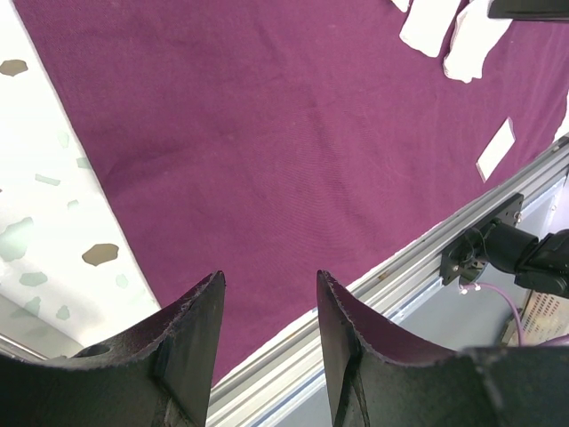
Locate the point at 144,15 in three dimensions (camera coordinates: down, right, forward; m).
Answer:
(-0.095, -0.069, 0.163)

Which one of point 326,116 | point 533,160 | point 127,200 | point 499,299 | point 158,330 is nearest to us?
point 158,330

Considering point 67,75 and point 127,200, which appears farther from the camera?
point 127,200

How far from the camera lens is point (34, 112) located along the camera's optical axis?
0.509 ft

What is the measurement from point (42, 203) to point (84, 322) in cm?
8.2

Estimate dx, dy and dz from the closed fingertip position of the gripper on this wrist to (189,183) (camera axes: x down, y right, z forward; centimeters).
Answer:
(-4.4, -5.3, 6.4)

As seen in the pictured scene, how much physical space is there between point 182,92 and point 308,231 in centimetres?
15.2

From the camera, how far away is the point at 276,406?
15.06 inches

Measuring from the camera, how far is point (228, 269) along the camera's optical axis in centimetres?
25.7

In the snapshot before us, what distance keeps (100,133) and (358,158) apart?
19.5 cm

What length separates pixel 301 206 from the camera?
27.6 cm

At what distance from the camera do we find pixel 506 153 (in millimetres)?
460

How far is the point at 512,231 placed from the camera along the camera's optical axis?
48.7 cm

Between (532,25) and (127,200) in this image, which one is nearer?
(127,200)

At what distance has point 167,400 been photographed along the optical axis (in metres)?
0.072

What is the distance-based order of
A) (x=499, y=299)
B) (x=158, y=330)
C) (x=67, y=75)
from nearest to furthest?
(x=158, y=330), (x=67, y=75), (x=499, y=299)

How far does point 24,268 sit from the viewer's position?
0.179 m

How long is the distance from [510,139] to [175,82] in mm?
442

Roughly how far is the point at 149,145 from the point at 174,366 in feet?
0.469

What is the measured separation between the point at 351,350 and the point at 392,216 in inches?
11.88

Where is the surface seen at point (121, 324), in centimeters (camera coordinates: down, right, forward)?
(7.1, -11.1, 22.6)

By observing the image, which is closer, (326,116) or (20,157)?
(20,157)

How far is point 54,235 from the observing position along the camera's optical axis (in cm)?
18.1

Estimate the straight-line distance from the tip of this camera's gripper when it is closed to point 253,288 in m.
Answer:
0.138

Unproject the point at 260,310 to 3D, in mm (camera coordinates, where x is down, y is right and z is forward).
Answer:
(80, -26, 296)

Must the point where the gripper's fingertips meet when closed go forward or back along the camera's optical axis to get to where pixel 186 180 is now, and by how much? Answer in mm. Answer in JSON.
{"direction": "forward", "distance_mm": 61}

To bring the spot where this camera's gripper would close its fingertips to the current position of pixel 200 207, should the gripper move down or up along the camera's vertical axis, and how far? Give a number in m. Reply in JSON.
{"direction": "up", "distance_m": 0.030}
